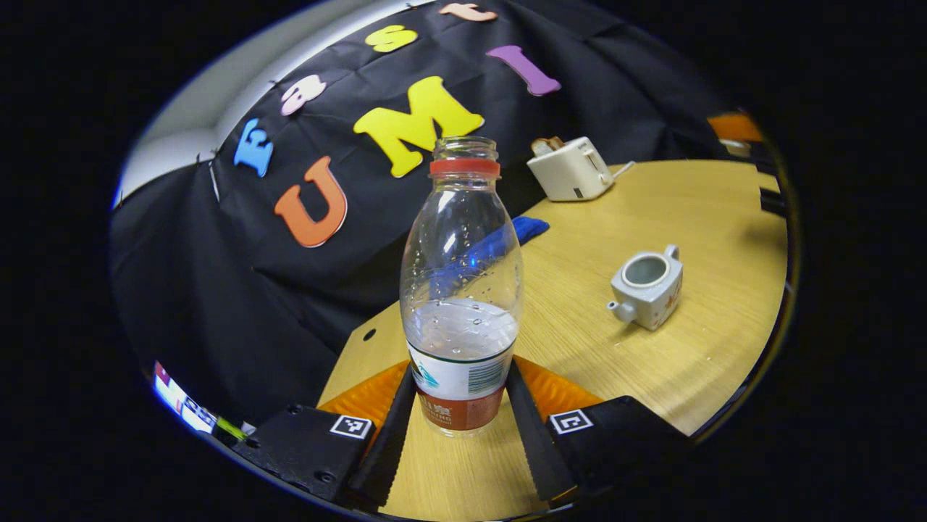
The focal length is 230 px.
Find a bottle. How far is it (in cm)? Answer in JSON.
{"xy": [461, 256], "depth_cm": 8.6}
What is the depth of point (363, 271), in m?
0.701
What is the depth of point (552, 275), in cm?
33.4
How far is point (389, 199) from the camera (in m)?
0.634
